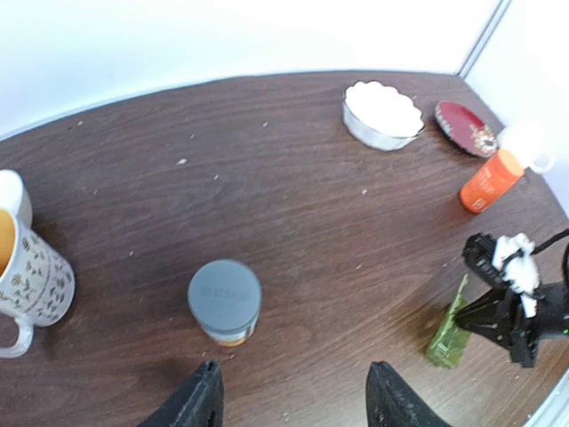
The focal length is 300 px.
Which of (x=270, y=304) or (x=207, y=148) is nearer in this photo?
(x=270, y=304)

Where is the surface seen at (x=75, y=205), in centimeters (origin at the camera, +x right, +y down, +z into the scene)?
(-28.5, -2.3, 32.2)

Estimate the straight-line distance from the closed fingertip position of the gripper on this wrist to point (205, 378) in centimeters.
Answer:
3.1

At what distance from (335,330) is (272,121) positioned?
1.033 feet

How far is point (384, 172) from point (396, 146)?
53mm

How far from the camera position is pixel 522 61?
537 millimetres

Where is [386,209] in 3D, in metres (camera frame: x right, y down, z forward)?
(0.128, -0.018, 0.397)

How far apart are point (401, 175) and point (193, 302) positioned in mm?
359

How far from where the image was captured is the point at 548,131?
536mm

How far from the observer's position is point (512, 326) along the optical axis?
0.226 m

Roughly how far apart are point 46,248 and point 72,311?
0.260ft

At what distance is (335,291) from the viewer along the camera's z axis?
1.078 feet

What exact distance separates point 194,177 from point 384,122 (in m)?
0.312

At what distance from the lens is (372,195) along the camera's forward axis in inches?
15.92

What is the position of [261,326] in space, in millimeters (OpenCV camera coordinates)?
(-32, 108, 296)

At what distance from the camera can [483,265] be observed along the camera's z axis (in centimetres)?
23.0

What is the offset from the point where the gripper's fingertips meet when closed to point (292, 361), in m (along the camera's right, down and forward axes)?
(-0.001, 0.089, 0.190)

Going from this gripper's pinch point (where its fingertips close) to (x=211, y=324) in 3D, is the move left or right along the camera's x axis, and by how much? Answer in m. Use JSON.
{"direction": "left", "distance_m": 0.056}

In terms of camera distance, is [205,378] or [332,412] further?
[332,412]

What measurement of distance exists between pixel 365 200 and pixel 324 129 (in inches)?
5.44

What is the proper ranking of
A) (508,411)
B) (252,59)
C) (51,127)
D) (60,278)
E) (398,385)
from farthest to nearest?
1. (252,59)
2. (51,127)
3. (508,411)
4. (60,278)
5. (398,385)

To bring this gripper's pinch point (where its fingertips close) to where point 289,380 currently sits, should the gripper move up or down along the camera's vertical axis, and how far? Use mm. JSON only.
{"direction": "down", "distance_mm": 105}

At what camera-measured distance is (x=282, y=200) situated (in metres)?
0.376

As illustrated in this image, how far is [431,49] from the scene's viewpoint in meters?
0.615

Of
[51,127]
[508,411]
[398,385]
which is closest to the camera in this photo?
[398,385]

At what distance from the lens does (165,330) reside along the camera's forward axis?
276 mm

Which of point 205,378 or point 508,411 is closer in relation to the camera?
point 205,378
